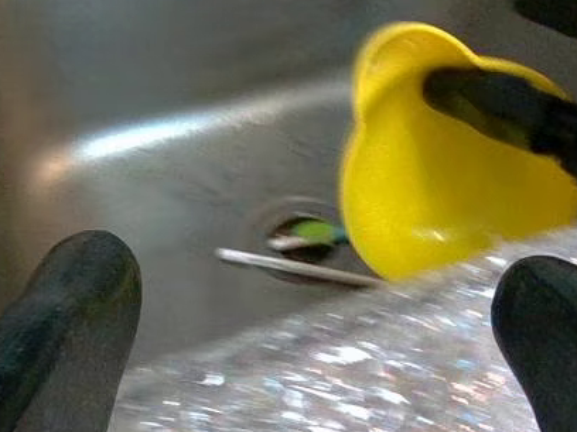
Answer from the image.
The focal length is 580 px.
* **depth of the point at (463,195):** 275 millimeters.
* **viewer distance to the point at (190,33):** 425 millimeters.
* **lens-to-point at (265,216) distance:** 422 millimeters.
* **d_depth(the point at (545,96), the point at (86,338)):** 151 millimeters.
* **depth to the point at (333,13):** 467 millimeters.
